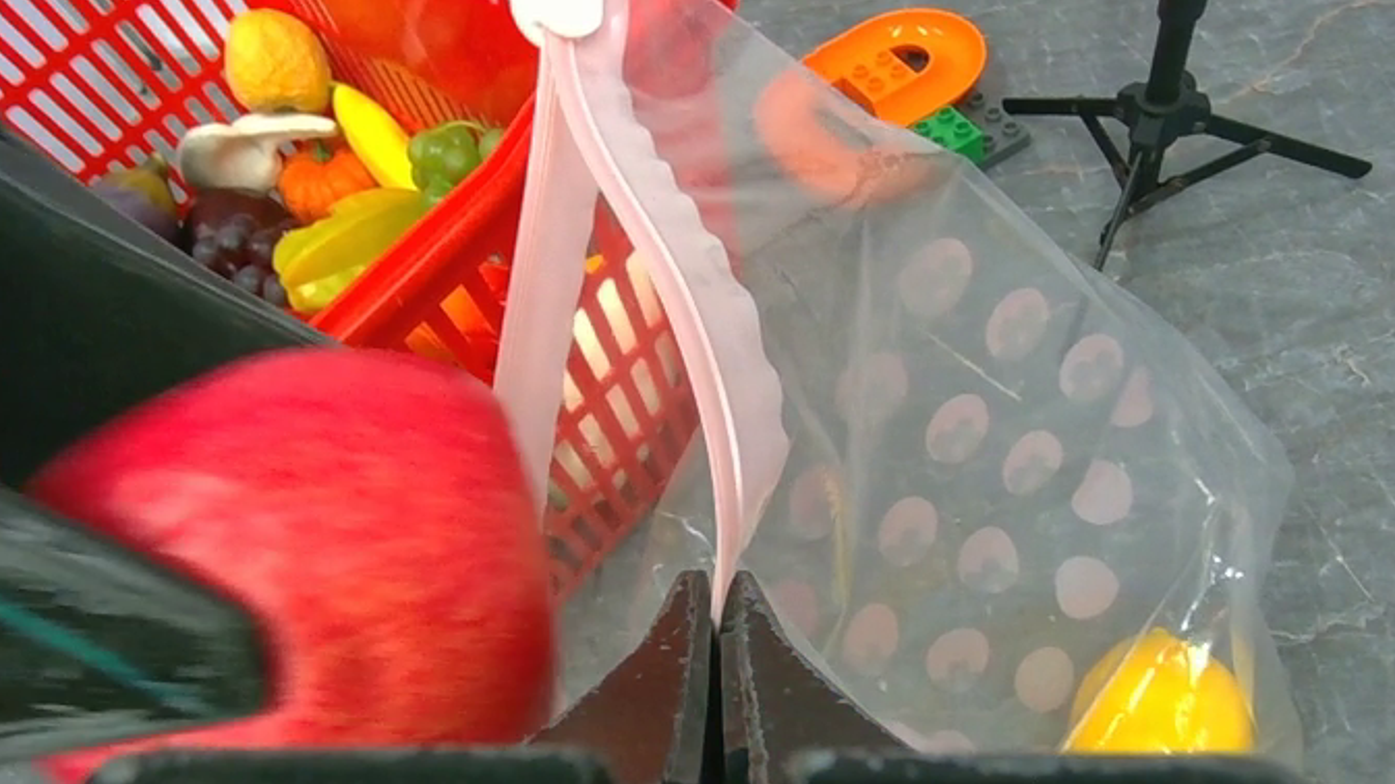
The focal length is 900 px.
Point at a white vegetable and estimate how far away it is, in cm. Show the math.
Pixel: (229, 154)
Edge pixels: (257, 115), (257, 191)
Span in pixels = 191 - 115 = 76 px
Actual span: about 4.5 cm
Distance = focal length * actual span / span in pixels = 900 * 4.5 / 76 = 53.3 cm
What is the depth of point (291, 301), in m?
0.44
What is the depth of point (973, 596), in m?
0.40
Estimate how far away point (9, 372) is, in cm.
14.5
